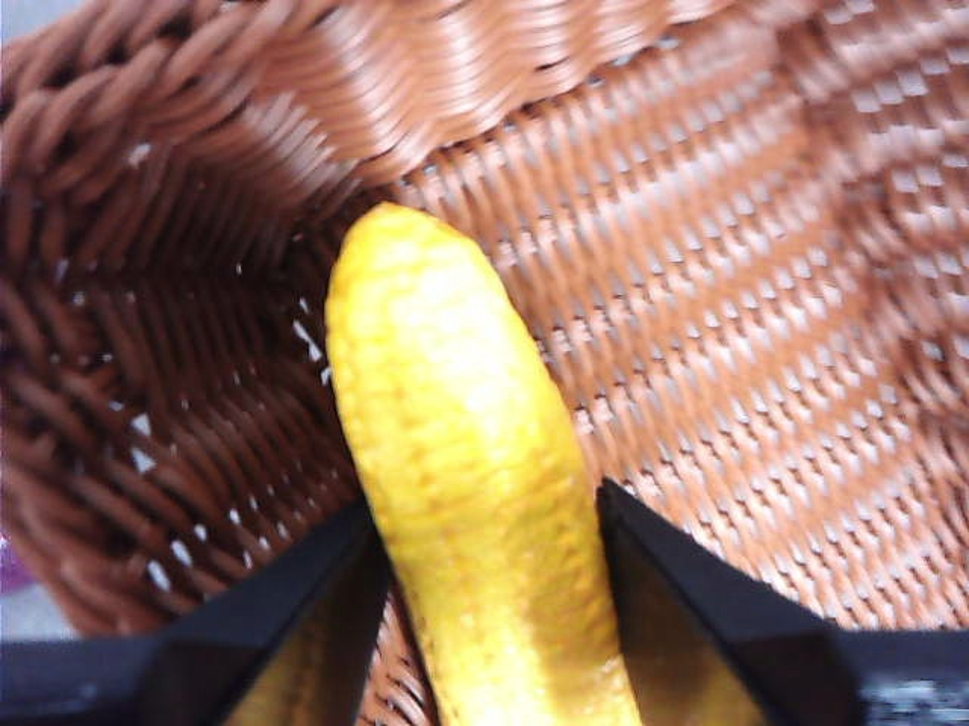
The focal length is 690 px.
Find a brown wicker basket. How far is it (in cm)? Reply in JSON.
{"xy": [729, 306], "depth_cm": 18.1}
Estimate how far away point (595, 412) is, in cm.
18.1
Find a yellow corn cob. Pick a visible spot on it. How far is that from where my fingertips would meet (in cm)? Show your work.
Where the fingertips would meet: at (495, 502), depth ≈ 13.3 cm
Yellow corn cob: at (456, 419), depth ≈ 11.9 cm
Forward = object depth − fingertip depth = 11.9 − 13.3 = -1.4 cm
Right of the fingertips ≈ -0.7 cm
Down from the fingertips ≈ -1.7 cm
Distance = √(forward² + right² + down²) = √((-1.4)² + (-0.7)² + (-1.7)²) = 2.3 cm
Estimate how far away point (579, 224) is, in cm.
17.1
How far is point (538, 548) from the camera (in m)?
0.127
